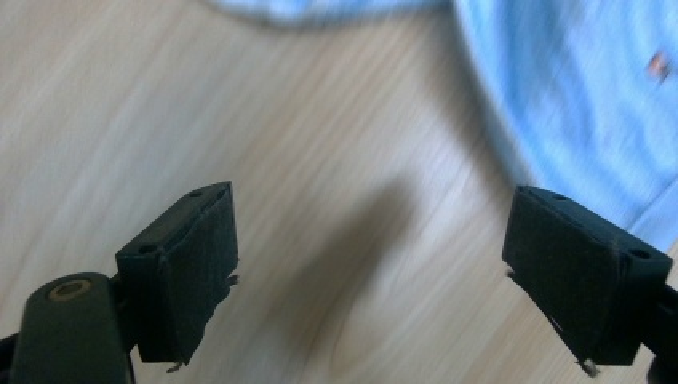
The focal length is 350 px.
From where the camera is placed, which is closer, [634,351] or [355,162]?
[634,351]

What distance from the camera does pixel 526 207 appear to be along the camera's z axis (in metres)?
0.09

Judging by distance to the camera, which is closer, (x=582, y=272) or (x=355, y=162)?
(x=582, y=272)

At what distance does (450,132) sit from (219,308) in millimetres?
114

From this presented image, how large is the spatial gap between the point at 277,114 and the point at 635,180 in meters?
0.15

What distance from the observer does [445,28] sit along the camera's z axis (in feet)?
0.45

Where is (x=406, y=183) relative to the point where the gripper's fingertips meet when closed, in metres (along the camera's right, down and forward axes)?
(0.017, -0.011, 0.025)

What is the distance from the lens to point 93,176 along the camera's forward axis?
0.421ft

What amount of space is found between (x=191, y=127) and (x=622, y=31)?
17.8 centimetres

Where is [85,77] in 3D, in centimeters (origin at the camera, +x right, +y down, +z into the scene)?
(-9.3, -4.2, 12.6)

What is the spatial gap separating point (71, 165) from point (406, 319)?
0.465ft

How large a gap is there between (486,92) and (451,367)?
0.11 meters

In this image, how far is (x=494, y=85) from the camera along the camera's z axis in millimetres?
139

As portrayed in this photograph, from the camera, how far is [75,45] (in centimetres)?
12.5

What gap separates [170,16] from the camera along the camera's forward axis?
4.98 inches

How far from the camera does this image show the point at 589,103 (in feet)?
0.47

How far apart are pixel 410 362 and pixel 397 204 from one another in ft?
0.22

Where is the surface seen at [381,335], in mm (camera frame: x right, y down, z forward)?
(17, 58, 141)

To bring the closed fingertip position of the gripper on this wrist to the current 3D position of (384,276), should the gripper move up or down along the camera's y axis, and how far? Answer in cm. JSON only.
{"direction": "down", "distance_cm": 2.6}

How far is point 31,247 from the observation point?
0.418ft

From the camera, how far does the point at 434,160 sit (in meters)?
0.14

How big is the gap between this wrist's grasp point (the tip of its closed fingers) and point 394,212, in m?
0.03

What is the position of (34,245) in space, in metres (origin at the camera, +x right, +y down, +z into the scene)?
(-0.113, 0.020, 0.127)

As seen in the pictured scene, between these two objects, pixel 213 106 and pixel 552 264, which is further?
pixel 213 106

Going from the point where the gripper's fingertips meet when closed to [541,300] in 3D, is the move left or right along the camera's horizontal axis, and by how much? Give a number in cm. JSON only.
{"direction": "right", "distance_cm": 4.0}
